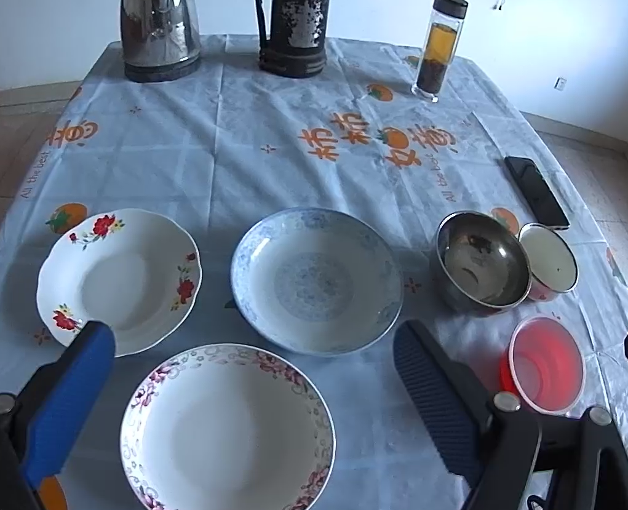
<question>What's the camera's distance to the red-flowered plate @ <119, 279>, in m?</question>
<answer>Roughly 0.361m.</answer>
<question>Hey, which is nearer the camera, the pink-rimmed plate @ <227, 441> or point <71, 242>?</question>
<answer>The pink-rimmed plate @ <227, 441>.</answer>
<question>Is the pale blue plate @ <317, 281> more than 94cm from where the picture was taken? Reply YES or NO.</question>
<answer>NO.</answer>
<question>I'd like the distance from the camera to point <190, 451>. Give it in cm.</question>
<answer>Roughly 27.9cm.</answer>
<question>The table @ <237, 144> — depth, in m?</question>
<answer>Roughly 0.521m.</answer>
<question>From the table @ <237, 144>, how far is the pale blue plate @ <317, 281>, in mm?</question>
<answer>Roughly 250mm.</answer>
